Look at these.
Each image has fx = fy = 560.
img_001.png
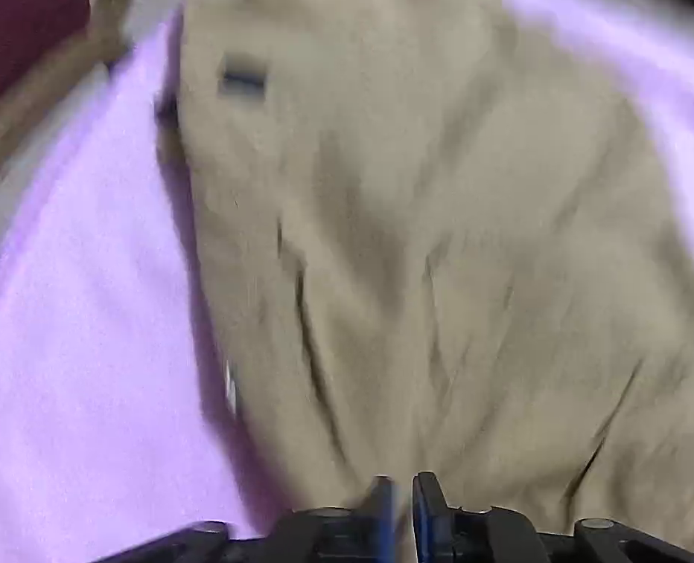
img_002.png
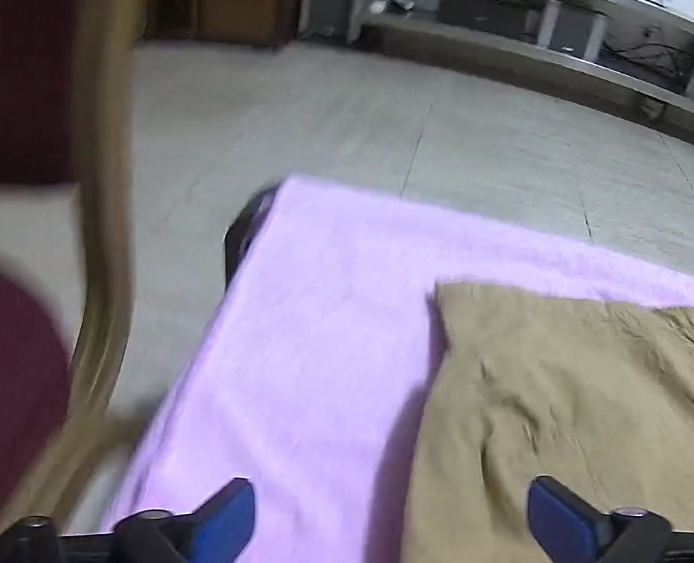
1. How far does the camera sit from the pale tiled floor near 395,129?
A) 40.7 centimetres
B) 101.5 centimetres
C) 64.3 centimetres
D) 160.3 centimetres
D
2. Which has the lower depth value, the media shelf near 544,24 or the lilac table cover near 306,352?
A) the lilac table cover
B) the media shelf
A
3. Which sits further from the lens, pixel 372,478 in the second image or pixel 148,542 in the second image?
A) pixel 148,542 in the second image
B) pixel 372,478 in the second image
B
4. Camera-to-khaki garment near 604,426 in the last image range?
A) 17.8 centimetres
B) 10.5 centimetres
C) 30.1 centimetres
C
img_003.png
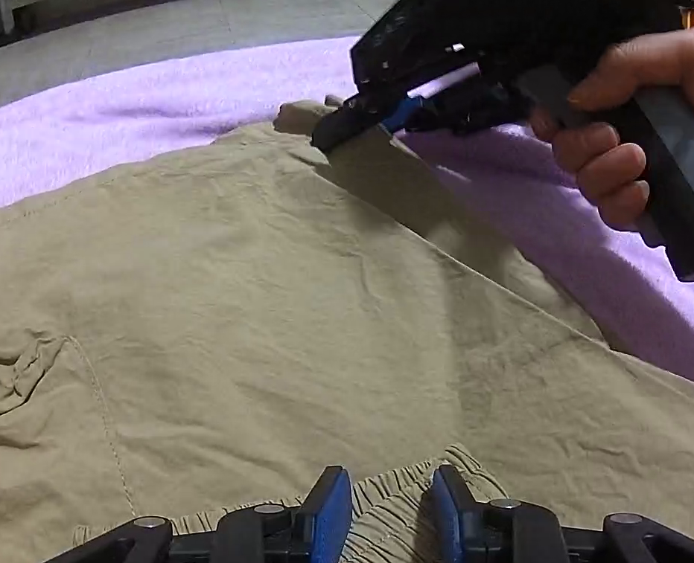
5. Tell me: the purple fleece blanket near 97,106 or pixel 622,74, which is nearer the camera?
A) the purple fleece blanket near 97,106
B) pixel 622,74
B
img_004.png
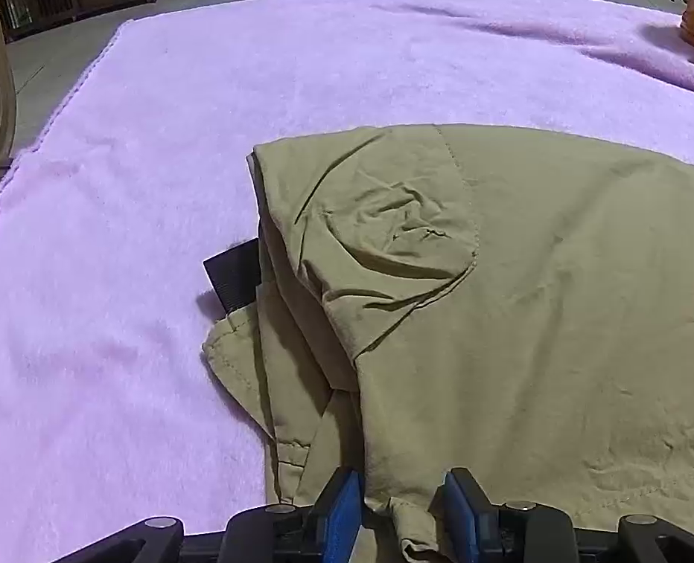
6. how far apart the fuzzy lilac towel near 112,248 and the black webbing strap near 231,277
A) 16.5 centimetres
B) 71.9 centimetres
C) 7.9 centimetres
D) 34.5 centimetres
C
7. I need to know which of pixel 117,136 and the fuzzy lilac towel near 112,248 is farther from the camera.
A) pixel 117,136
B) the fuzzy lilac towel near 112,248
A
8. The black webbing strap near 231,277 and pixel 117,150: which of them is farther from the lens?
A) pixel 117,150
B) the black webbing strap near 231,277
A
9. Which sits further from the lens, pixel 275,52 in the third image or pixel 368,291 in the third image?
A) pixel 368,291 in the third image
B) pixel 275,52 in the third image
B
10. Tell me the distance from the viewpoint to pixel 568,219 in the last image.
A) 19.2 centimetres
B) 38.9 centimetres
A
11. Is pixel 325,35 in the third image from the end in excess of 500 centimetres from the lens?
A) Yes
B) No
B
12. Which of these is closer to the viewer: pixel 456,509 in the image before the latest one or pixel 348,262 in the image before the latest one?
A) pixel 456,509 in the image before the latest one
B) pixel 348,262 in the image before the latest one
A
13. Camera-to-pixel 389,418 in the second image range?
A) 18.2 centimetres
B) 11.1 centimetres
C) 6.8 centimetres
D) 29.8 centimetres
D
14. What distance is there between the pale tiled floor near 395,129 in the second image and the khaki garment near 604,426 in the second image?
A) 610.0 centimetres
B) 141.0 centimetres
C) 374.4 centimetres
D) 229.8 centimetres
B
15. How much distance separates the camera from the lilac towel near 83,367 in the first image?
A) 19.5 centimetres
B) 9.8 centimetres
A
